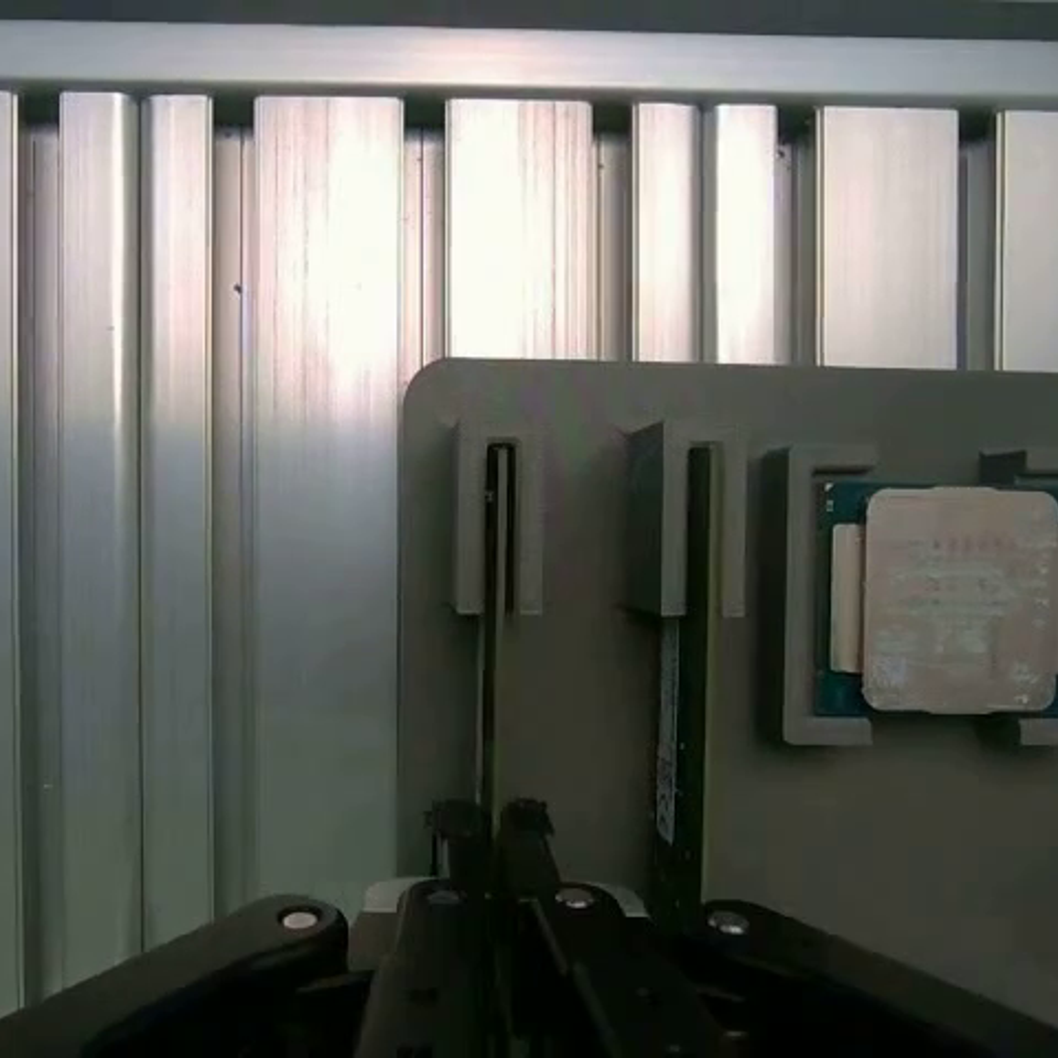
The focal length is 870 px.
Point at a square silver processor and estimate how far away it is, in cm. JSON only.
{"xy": [966, 600], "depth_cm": 16.5}
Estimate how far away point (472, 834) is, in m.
0.131
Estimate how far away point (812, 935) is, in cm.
9.5
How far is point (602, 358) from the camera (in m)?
0.184
